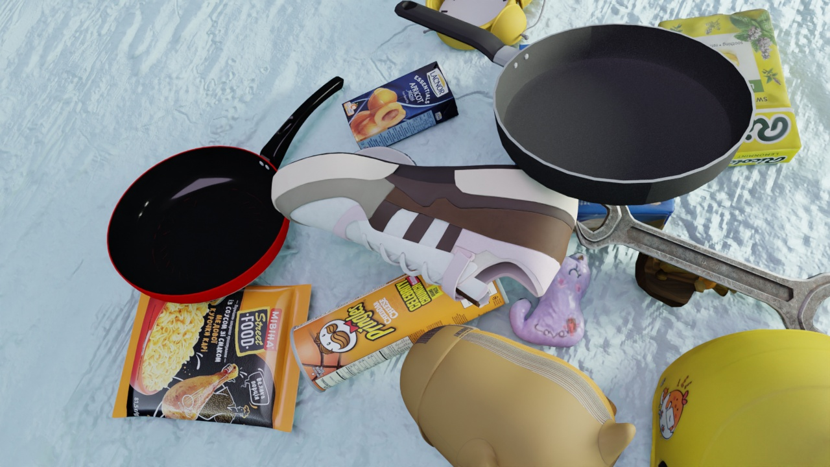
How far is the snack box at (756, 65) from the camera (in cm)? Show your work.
Edges: (713, 14), (750, 165)
Actual size parallel to the image plane: about 16.7 cm
Size in the image = sqrt((750 - 713)^2 + (165 - 14)^2) = 155 px
Focal length: about 600 px
Depth = focal length * actual size / size in the image = 600 * 16.7 / 155 = 64.6 cm
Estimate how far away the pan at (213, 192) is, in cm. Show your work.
Edges: (121, 276), (342, 79)
Actual size parallel to the image plane: about 36.1 cm
Size in the image = sqrt((342 - 121)^2 + (276 - 79)^2) = 296 px
Depth = focal length * actual size / size in the image = 600 * 36.1 / 296 = 73.2 cm
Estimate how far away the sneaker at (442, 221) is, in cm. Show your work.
Edges: (286, 165), (546, 290)
Actual size parallel to the image plane: about 27.1 cm
Size in the image = sqrt((546 - 286)^2 + (290 - 165)^2) = 288 px
Depth = focal length * actual size / size in the image = 600 * 27.1 / 288 = 56.5 cm
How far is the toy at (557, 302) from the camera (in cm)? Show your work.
Edges: (568, 256), (568, 347)
Actual size parallel to the image plane: about 9.3 cm
Size in the image = 347 - 256 = 91 px
Depth = focal length * actual size / size in the image = 600 * 9.3 / 91 = 61.3 cm
